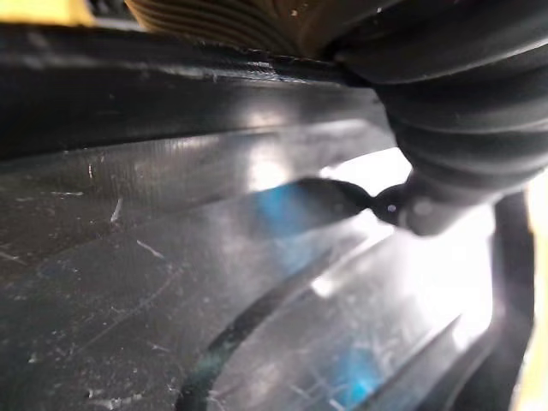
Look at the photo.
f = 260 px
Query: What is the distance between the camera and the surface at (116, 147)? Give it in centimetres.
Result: 6.4 centimetres
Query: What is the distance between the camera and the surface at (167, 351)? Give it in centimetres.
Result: 8.1 centimetres
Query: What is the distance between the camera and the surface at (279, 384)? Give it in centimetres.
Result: 10.8 centimetres
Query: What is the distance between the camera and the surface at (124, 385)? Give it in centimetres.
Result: 7.6 centimetres
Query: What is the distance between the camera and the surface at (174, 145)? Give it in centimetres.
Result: 7.1 centimetres
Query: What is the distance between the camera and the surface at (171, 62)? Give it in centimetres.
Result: 5.0 centimetres
